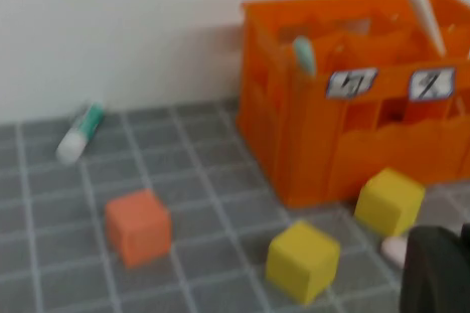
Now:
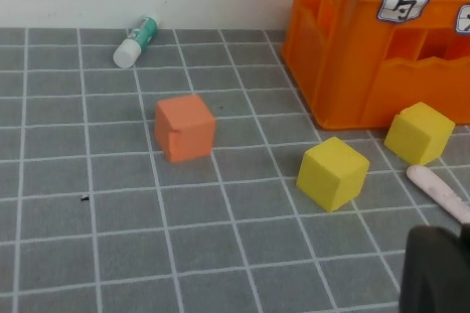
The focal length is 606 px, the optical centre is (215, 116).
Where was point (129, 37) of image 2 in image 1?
[73, 128]
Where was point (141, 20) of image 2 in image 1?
[85, 106]
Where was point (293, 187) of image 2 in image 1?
[262, 279]
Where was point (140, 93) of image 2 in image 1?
[89, 188]
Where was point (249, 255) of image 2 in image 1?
out of view
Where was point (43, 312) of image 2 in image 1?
out of view
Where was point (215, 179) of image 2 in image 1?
[177, 281]
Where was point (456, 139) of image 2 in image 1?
[429, 202]
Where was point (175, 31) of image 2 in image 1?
[123, 113]
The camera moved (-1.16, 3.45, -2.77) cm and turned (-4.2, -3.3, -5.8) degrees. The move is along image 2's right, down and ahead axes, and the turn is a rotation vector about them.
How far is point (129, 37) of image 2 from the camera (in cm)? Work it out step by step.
In image 1: (73, 128)
Lens distortion: small
Without the rotation = (73, 128) rotated by (4.2, 3.3, 5.8) degrees = (111, 71)
Disparity in y = 71 − 37 = 34 px
Pixels from centre = 71 − 116 = -45 px
Depth = (focal length × move down − pixels from centre × move ahead) ÷ disparity = (606 × 3.45 − (-45) × (-2.77)) ÷ 34 = (2090.7 − 124.65) ÷ 34 = 1966.05 ÷ 34 = 57.8 cm
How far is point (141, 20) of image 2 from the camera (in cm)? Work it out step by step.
In image 1: (85, 106)
Lens distortion: small
Without the rotation = (85, 106) rotated by (4.2, 3.3, 5.8) degrees = (124, 51)
Disparity in y = 51 − 20 = 31 px
Pixels from centre = 51 − 116 = -65 px
Depth = (focal length × move down − pixels from centre × move ahead) ÷ disparity = (606 × 3.45 − (-65) × (-2.77)) ÷ 31 = (2090.7 − 180.05) ÷ 31 = 1910.65 ÷ 31 = 61.6 cm
